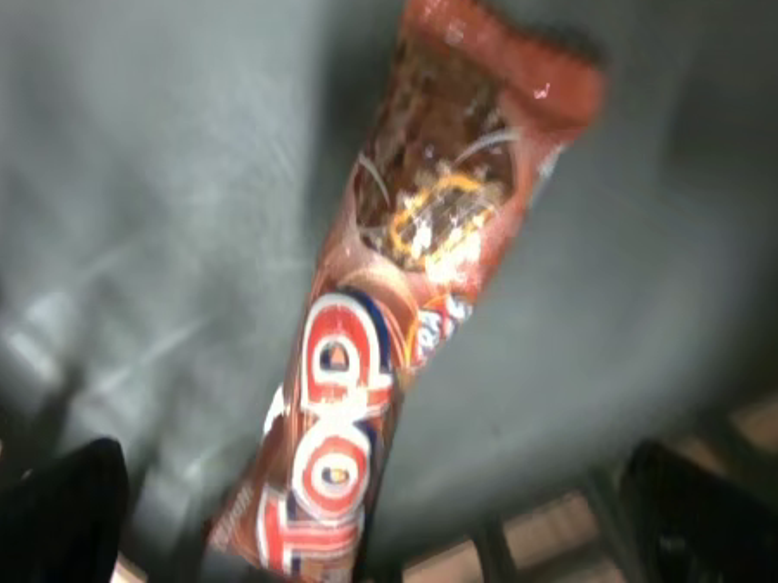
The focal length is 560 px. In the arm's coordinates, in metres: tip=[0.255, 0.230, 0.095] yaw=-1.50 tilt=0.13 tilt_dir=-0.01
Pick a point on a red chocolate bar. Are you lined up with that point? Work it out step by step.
Red chocolate bar: at (495, 89)
Spot straight below the gripper: (364, 352)
Offset right in the image: about 0.029 m
Offset up in the image: about 0.061 m
Image right, in the arm's axes = (cos(yaw), sin(yaw)) = (cos(-1.50), sin(-1.50)) = (0.071, -0.997)
Image up, in the arm's axes = (-sin(yaw), cos(yaw)) = (0.997, 0.071)
Move = offset right * image right + offset up * image up = 0.029 * (0.071, -0.997) + 0.061 * (0.997, 0.071) = (0.063, -0.025) m
Goal = tip + move = (0.255, 0.230) + (0.063, -0.025) = (0.318, 0.205) m
Length of the move = sqrt(0.063^2 + (-0.025)^2) = 0.068 m
Lined up (within 0.02 m)? 0.068 >= 0.02, so no
